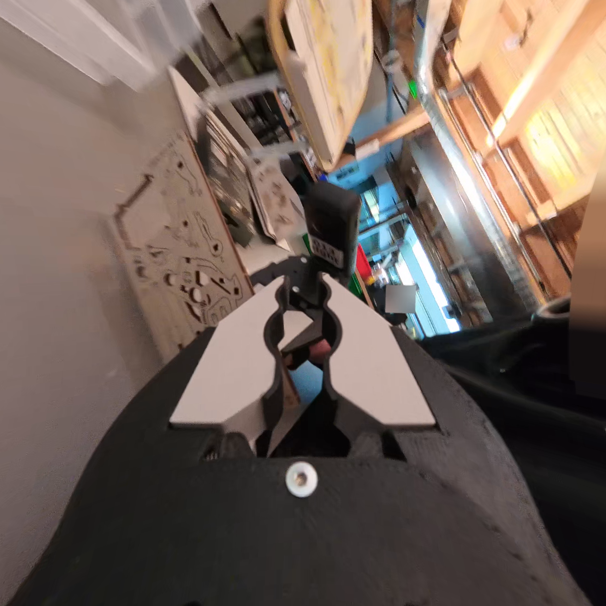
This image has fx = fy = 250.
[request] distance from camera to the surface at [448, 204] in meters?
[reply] 4.31 m
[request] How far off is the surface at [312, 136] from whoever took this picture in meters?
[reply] 0.46 m
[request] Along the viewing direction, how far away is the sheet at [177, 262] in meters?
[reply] 0.16 m
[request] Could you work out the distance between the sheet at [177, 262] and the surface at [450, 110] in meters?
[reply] 5.71 m
